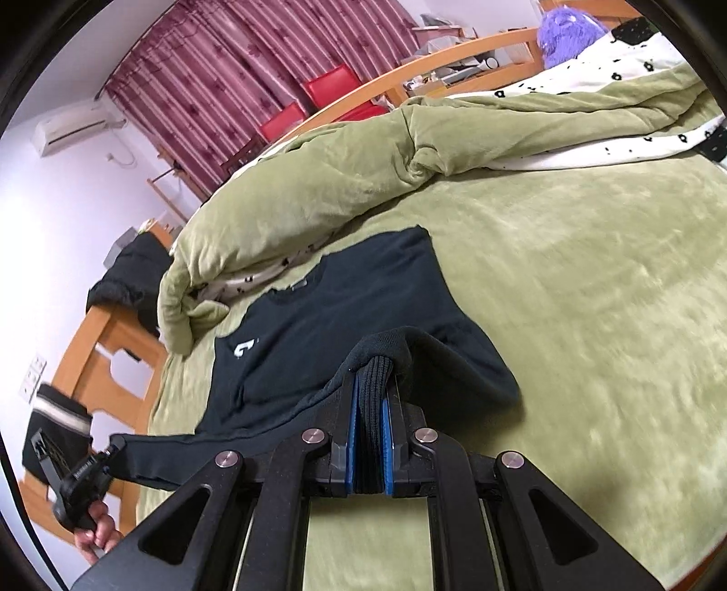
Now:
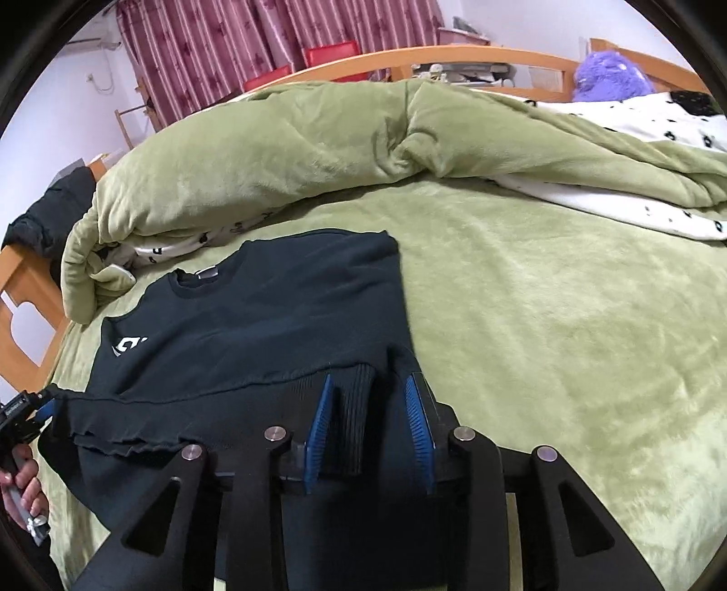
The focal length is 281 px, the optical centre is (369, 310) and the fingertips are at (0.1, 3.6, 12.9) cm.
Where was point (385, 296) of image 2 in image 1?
[426, 261]
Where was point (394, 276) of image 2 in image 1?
[429, 249]
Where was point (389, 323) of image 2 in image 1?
[431, 276]
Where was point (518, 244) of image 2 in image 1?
[505, 209]
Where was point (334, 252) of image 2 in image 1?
[388, 245]
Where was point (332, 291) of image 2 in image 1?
[393, 267]
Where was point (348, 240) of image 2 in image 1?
[395, 236]
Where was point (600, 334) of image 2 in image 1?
[566, 250]
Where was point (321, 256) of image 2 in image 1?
[379, 250]
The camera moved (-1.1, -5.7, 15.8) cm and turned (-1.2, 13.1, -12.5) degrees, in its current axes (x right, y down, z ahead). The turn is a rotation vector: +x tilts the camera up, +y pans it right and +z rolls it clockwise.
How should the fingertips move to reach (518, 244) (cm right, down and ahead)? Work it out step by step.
Same point in image 1: (505, 209)
Lens distortion: too large to triangulate
Depth: about 28.2 cm
Right of the camera: about 17.0 cm
Down from the camera: about -7.5 cm
Offset = (right, down, depth) - fingertips = (17.0, -7.5, 28.2) - (0.1, 3.6, 12.9) = (16.9, -11.1, 15.3) cm
Is that point where the fingertips would close? no
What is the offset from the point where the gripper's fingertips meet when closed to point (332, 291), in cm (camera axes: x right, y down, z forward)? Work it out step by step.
Same point in image 1: (393, 267)
Lens distortion: small
Without the rotation = (393, 267) rotated by (1.2, -13.1, 12.5) degrees = (338, 260)
Shift in y = 260 - 291 = -31 px
Pixels from centre = 260 - 310 = -50 px
Depth = (focal length * move down - pixels from centre * move ahead) / shift = (281 * (-5.7) - (-50) * 15.8) / (-31) = (-1601.7 - (-790)) / (-31) = -811.7 / (-31) = 26.2 cm
Right of the camera = (x - centre x) * depth / focal length = (332 - 369) * 26.2 / 281 = -3.4 cm
Down from the camera = (y - centre y) * depth / focal length = (291 - 310) * 26.2 / 281 = -1.8 cm
Offset = (right, down, depth) - fingertips = (-3.4, -1.8, 26.2) - (0.1, 3.6, 12.9) = (-3.5, -5.4, 13.3) cm
Is that point where the fingertips would close? no
